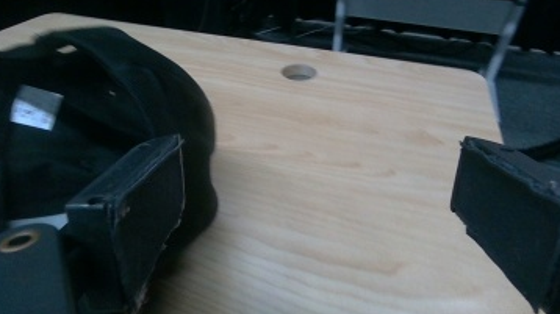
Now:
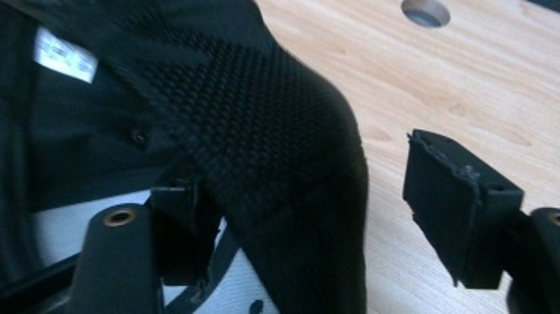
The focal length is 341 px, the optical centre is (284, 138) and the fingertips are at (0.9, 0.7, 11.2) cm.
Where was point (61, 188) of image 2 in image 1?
[28, 204]
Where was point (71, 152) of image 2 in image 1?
[36, 176]
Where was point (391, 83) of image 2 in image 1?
[276, 116]
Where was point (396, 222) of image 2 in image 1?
[287, 195]
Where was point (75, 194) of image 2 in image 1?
[37, 209]
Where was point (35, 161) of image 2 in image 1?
[10, 185]
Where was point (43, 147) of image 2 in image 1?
[16, 175]
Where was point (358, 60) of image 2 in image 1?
[251, 107]
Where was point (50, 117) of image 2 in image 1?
[22, 156]
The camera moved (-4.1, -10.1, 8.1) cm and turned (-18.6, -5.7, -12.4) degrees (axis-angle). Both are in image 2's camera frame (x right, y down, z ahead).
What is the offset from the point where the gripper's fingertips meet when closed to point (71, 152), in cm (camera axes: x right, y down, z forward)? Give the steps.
Match in image 1: (36, 176)
Lens distortion: small
Without the rotation = (36, 176) rotated by (18.6, 5.7, 12.4) degrees = (85, 16)
Disparity in y = 16 − 152 = -136 px
Pixels from centre = 16 − 138 = -122 px
Depth = (focal length × move down − pixels from centre × move ahead) ÷ disparity = (341 × (-10.1) − (-122) × 8.1) ÷ (-136) = (-3444.1 − (-988.2)) ÷ (-136) = -2455.9 ÷ (-136) = 18.1 cm
Right of the camera = (x − centre x) × depth ÷ focal length = (71 − 284) × 18.1 ÷ 341 = -11.3 cm
Down from the camera = (y − centre y) × depth ÷ focal length = (152 − 138) × 18.1 ÷ 341 = 0.7 cm
Offset = (right, down, depth) − fingertips = (-11.3, 0.7, 18.1) − (0.9, 0.7, 11.2) = (-12.2, 0.0, 6.9) cm
If I closed now, would that point be between the fingertips? no
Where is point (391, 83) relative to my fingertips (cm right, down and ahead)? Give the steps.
Match in image 1: (276, 116)
Lens distortion: small
Without the rotation = (276, 116) rotated by (18.6, 5.7, 12.4) degrees = (329, 1)
Disparity in y = 1 − 83 = -82 px
Pixels from centre = 1 − 138 = -137 px
Depth = (focal length × move down − pixels from centre × move ahead) ÷ disparity = (341 × (-10.1) − (-137) × 8.1) ÷ (-82) = (-3444.1 − (-1109.7)) ÷ (-82) = -2334.4 ÷ (-82) = 28.5 cm
Right of the camera = (x − centre x) × depth ÷ focal length = (391 − 284) × 28.5 ÷ 341 = 8.9 cm
Down from the camera = (y − centre y) × depth ÷ focal length = (83 − 138) × 28.5 ÷ 341 = -4.6 cm
Offset = (right, down, depth) − fingertips = (8.9, -4.6, 28.5) − (0.9, 0.7, 11.2) = (8.0, -5.3, 17.3) cm
If I closed now, would that point be between the fingertips? no
